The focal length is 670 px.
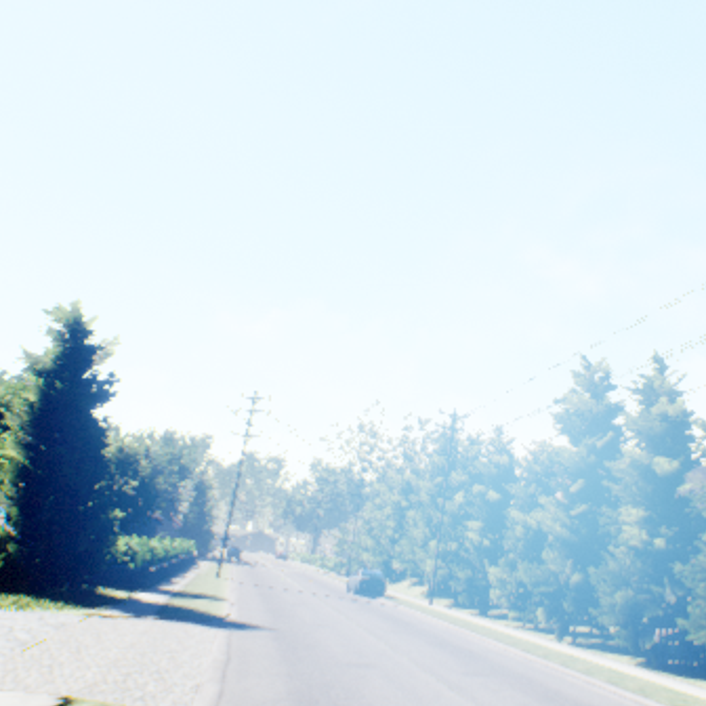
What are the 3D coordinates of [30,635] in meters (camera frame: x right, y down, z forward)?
(-6.50, 5.96, 15.09)

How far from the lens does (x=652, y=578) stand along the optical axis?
2101 centimetres

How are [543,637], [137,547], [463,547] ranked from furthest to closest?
[463,547]
[137,547]
[543,637]

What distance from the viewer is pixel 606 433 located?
28.0 m

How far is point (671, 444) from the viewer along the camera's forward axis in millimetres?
21663

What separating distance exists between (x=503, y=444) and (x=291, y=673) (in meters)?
27.6

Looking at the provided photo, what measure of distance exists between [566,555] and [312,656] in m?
15.2

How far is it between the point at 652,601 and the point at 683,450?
531 centimetres

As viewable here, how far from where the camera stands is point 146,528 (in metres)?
51.4

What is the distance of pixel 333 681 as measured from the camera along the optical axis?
12775 millimetres

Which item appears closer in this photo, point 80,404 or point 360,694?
point 360,694

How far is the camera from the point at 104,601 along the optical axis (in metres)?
22.8

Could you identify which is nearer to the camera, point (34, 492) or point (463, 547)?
point (34, 492)

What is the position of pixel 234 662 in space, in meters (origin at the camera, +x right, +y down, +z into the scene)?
(-2.26, 6.29, 13.85)

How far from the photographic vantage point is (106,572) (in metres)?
29.5

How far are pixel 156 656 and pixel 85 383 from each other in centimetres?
1526

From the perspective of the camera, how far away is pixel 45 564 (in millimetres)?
23829

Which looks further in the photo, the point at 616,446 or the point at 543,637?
the point at 616,446

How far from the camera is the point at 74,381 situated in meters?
26.8

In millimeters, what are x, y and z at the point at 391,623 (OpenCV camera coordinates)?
(1698, 10756, 26168)

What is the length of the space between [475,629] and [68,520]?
15444 millimetres

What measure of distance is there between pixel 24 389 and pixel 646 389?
74.7 ft

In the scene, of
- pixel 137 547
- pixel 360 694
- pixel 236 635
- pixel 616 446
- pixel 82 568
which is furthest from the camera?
pixel 137 547
